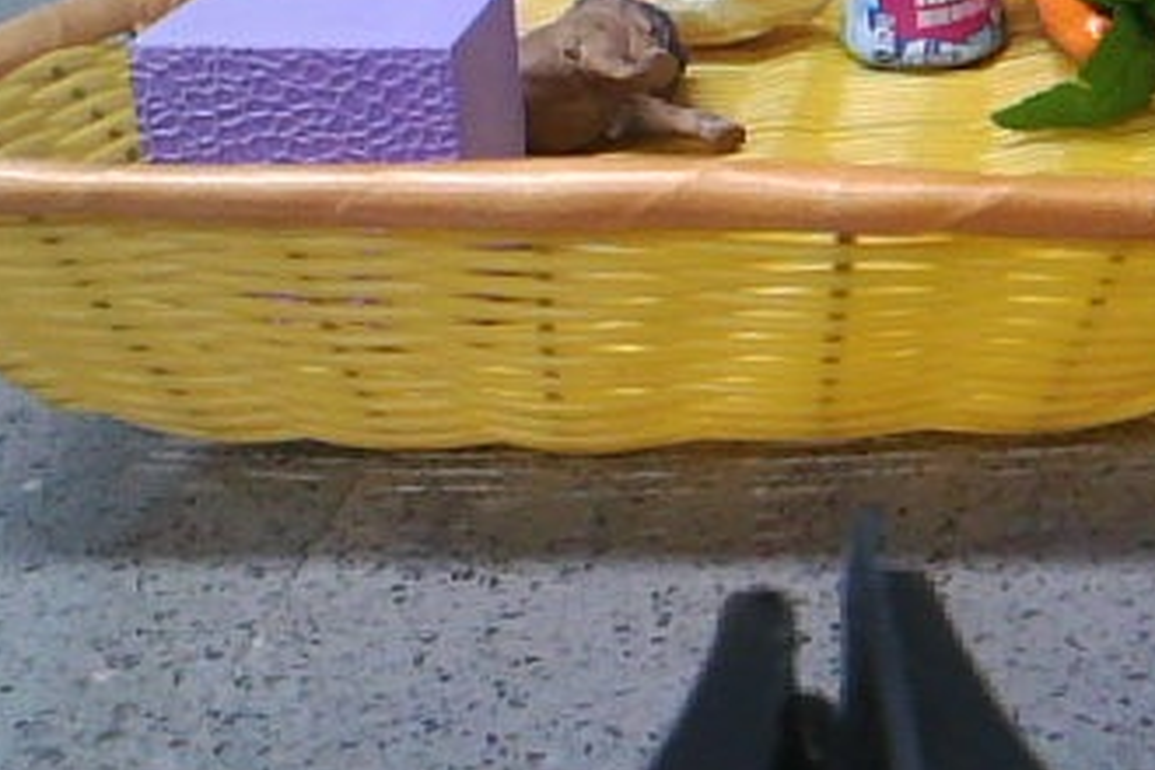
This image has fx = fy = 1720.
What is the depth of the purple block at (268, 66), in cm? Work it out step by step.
True span ~ 7.3 cm
Edge pixels: (134, 66), (516, 66)
Apparent span = 516 - 134 = 382 px
Depth = focal length * true span / apparent span = 1720 * 7.3 / 382 = 32.9 cm
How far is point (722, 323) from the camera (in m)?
0.265
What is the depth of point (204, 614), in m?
0.285
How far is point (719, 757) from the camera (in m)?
0.089
